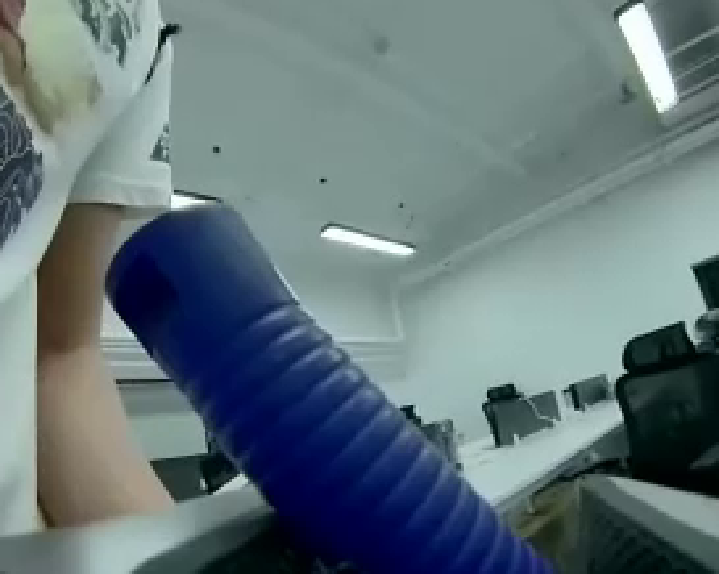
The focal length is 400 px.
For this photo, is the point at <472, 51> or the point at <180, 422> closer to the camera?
the point at <472, 51>
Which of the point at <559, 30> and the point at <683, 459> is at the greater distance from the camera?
the point at <559, 30>
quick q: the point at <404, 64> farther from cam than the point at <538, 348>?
no
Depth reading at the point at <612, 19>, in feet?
8.0 feet
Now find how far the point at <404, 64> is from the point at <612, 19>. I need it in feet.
5.9 feet
